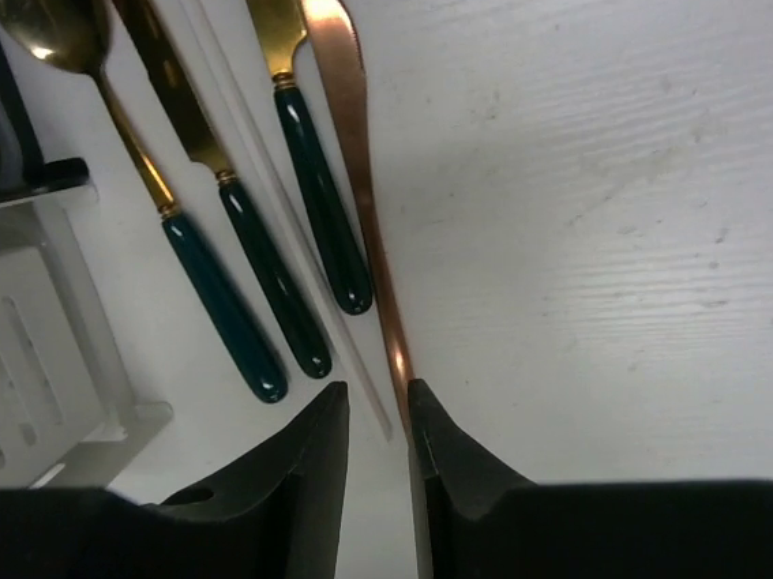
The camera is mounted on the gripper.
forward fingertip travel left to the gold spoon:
10.6cm.
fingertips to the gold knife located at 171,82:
13.0cm.
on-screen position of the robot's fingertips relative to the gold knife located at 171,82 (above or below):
Below.
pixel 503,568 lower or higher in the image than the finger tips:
Lower.
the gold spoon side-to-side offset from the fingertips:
10.4cm to the left.
